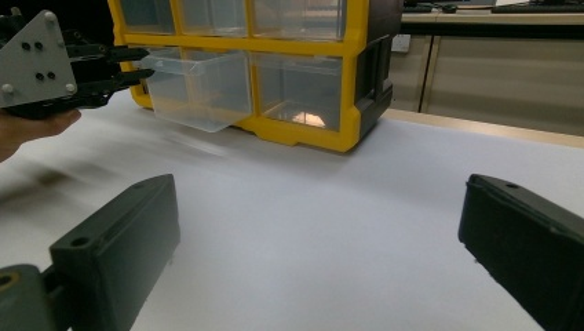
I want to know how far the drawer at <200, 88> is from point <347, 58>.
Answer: 151 mm
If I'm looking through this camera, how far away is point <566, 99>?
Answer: 1060 mm
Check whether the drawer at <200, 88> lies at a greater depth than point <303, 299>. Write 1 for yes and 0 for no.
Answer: 1
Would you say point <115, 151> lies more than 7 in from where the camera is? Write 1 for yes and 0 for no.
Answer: 1
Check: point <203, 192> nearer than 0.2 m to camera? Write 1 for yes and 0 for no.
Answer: 0
